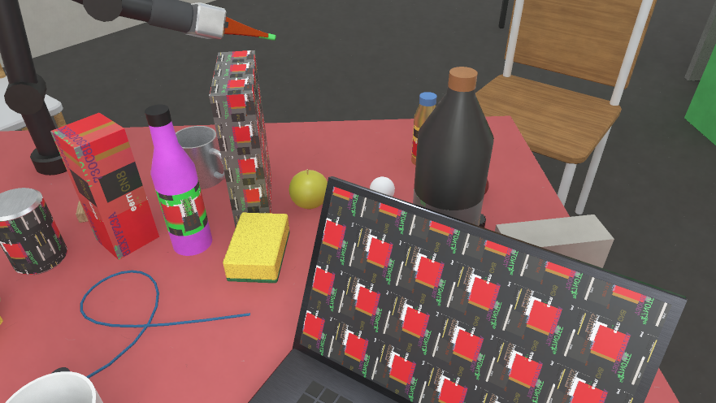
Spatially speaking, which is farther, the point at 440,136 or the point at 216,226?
the point at 216,226

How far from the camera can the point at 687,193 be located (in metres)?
2.082

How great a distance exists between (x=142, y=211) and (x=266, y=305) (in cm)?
24.5

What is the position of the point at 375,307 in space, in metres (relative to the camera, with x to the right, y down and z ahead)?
(0.020, 0.118, 0.574)

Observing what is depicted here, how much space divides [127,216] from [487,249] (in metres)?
0.529

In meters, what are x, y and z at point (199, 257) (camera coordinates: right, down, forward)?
(-0.240, 0.085, 0.780)

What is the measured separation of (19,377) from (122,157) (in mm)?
299

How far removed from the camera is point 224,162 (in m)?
0.753

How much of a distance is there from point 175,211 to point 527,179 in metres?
0.605

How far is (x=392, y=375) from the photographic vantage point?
575mm

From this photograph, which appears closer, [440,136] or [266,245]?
[440,136]

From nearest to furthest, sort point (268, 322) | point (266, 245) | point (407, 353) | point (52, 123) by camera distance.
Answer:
point (407, 353) → point (268, 322) → point (266, 245) → point (52, 123)

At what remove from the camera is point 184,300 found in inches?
28.10

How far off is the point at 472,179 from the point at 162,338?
0.437 m

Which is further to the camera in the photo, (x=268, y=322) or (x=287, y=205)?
(x=287, y=205)

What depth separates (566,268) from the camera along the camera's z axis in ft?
1.561

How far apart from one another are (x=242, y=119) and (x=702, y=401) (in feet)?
4.606

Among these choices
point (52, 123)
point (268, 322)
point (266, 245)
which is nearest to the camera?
point (268, 322)

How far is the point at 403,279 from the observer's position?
554 mm

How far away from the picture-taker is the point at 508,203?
88.1cm

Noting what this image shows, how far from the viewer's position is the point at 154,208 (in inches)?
34.52

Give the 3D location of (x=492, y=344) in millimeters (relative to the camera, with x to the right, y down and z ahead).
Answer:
(134, 143, 517)

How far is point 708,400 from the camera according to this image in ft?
4.478
